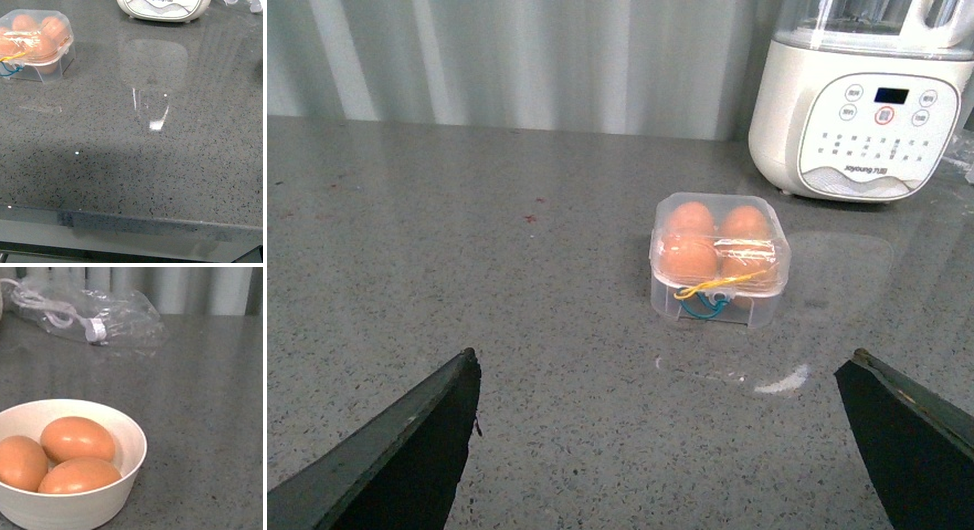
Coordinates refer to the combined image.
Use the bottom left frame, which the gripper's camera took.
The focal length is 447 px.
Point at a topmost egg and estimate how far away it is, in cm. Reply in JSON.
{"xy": [75, 438], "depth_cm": 32.7}
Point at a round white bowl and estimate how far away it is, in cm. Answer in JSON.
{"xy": [59, 513], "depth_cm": 27.2}
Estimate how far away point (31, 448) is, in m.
0.312
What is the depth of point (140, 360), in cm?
55.6
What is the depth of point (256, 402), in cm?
45.8
